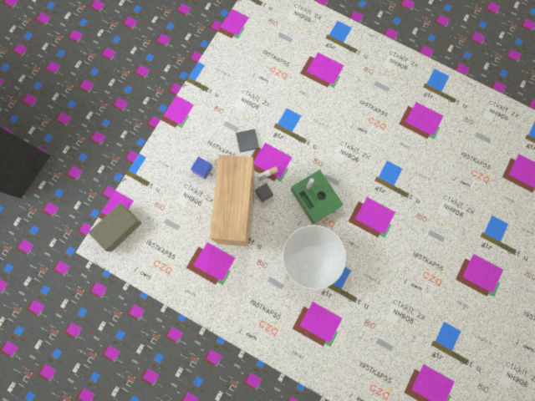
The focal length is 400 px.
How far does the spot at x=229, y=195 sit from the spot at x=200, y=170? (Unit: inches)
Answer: 6.3 inches
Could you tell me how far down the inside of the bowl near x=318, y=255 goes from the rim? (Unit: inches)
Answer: 2.6 inches
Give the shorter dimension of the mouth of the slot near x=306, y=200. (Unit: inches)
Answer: 0.5 inches
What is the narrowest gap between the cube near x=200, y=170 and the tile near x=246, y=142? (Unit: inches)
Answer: 3.0 inches
